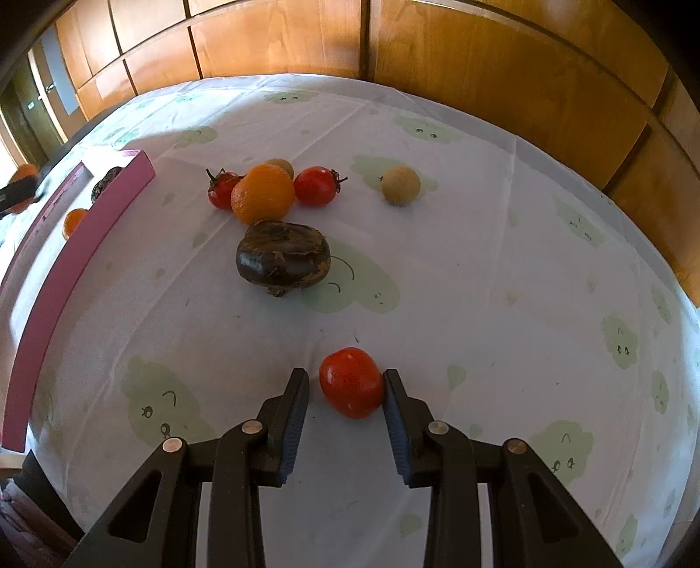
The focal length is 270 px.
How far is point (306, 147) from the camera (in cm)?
19.5
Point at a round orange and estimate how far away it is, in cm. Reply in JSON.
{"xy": [263, 194], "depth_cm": 13.4}
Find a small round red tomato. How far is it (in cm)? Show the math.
Location: (351, 379)
Edge pixels: (331, 353), (373, 411)
Apparent size = sqrt((373 - 331)**2 + (411 - 353)**2) = 72 px
Real size ~ 3.0 cm
Distance from the camera = focal length * real size / apparent size = 270 * 3.0 / 72 = 11.2 cm
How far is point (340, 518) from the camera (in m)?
0.094
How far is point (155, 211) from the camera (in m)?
0.165
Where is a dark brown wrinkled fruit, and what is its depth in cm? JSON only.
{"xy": [278, 255], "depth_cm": 11.6}
